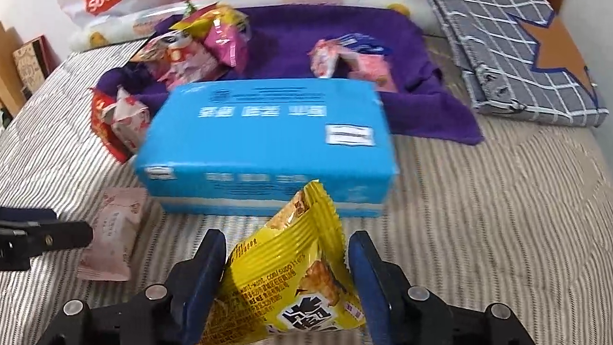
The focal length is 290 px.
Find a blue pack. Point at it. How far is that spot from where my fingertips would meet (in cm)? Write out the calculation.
Where the fingertips would meet: at (290, 243), depth ≈ 12.9 cm
Blue pack: at (227, 147), depth ≈ 16.1 cm
Ahead = object depth - fingertip depth = 16.1 - 12.9 = 3.2 cm
Right of the fingertips ≈ -3.5 cm
Down from the fingertips ≈ -4.5 cm
Distance = √(ahead² + right² + down²) = √(3.2² + (-3.5)² + (-4.5)²) = 6.5 cm
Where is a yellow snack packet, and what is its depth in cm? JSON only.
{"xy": [285, 279], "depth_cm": 8.7}
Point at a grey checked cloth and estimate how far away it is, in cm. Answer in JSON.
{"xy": [476, 8], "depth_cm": 31.5}
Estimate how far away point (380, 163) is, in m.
0.150
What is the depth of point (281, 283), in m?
0.087
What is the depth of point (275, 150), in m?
0.157
